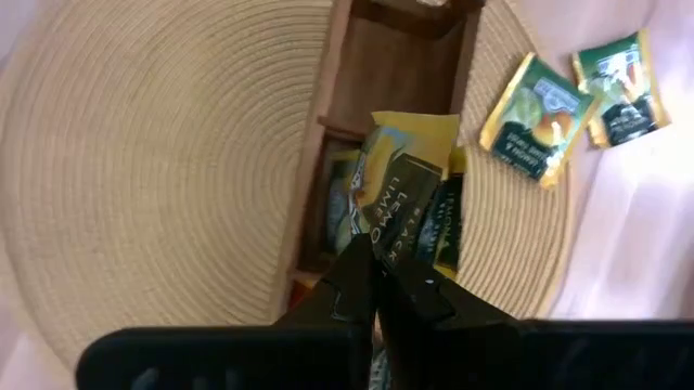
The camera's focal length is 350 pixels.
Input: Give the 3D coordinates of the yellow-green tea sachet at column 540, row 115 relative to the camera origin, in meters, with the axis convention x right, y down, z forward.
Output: (0.137, -0.053, 0.245)
